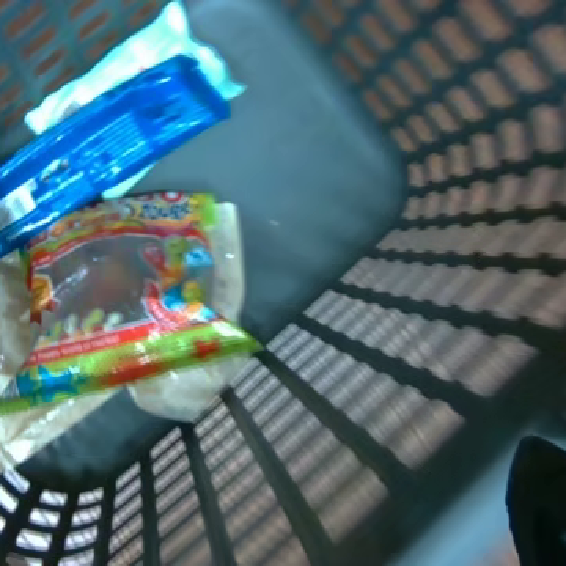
Query: Would the right arm have the shorter reach to the packet at pixel x=121, y=261, if arms stood at the photo's left and right edges?
Result: No.
Query: If the packet at pixel x=121, y=261 were pushed a little toward the right edge of the frame, would it get farther from the centre?
Result: No.
